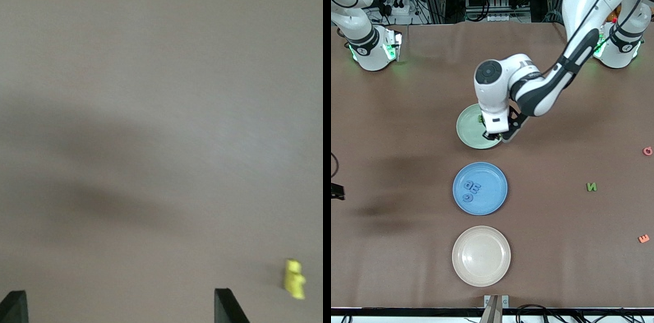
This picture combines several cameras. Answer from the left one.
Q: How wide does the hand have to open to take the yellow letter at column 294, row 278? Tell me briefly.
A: 22 millimeters
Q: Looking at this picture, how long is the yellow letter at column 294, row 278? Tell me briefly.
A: Around 42 millimeters, longest side.
